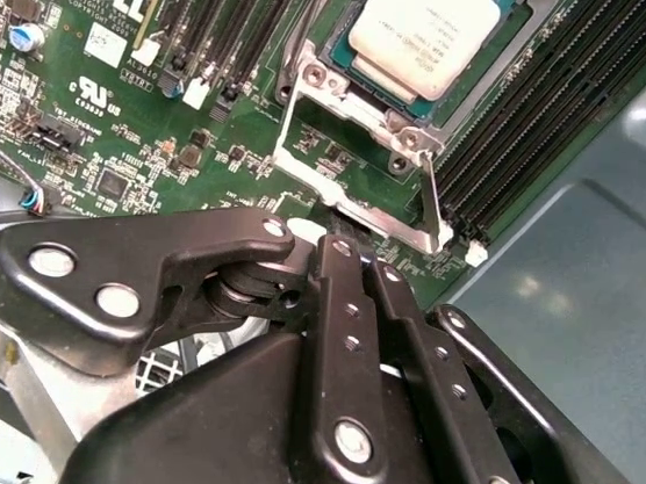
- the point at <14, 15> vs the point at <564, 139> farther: point at <564, 139>
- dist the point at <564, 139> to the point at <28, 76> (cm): 21.6
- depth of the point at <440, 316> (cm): 12.1
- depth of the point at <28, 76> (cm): 17.2
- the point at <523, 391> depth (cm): 10.4
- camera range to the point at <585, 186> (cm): 19.3
